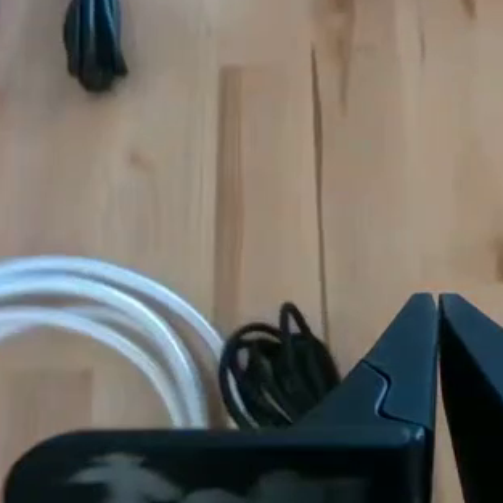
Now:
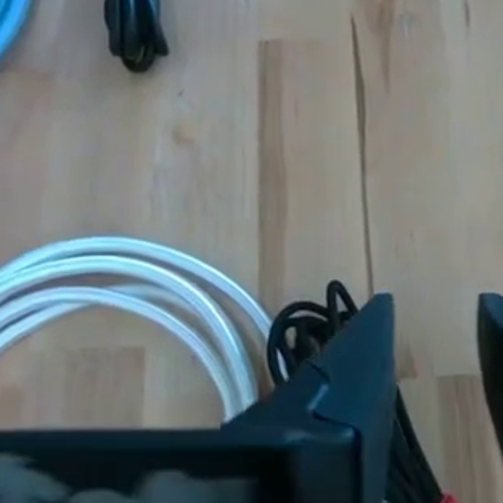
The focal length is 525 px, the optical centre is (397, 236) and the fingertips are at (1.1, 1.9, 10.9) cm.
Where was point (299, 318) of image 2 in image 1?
[252, 340]
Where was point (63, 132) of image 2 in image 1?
[17, 150]
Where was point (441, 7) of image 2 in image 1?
[398, 41]
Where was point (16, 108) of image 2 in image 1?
out of view
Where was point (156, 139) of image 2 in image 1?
[113, 160]
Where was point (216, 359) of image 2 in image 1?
[166, 379]
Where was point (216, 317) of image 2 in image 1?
[168, 338]
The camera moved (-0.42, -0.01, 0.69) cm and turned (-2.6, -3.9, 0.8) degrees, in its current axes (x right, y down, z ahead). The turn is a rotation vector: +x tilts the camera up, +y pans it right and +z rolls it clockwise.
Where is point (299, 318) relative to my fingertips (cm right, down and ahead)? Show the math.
Match in image 1: (252, 340)
Lens distortion: small
Without the rotation = (252, 340) rotated by (2.6, 3.9, -0.8) degrees = (292, 316)
Disparity in x = 292 − 299 = -7 px, too small to triangulate
Depth ≈ 19.2 cm
Right of the camera = (x − centre x) × depth ÷ focal length = (299 − 397) × 19.2 ÷ 525 = -3.6 cm
Down from the camera = (y − centre y) × depth ÷ focal length = (318 − 236) × 19.2 ÷ 525 = 3.0 cm
From the fingertips = (right, down, depth) − fingertips = (-3.6, 3.0, 19.2) − (1.1, 1.9, 10.9) = (-4.7, 1.1, 8.3) cm
Would closing now pinch that exact spot? no
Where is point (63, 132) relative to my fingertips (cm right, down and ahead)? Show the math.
Match in image 1: (17, 150)
Lens distortion: small
Without the rotation = (17, 150) rotated by (2.6, 3.9, -0.8) degrees = (65, 135)
Disparity in y = 135 − 132 = 3 px, too small to triangulate
Depth ≈ 22.2 cm
Right of the camera ≈ -14.3 cm
Down from the camera ≈ -4.4 cm
From the fingertips = (right, down, depth) − fingertips = (-14.3, -4.4, 22.2) − (1.1, 1.9, 10.9) = (-15.4, -6.3, 11.3) cm
Would closing now pinch that exact spot? no
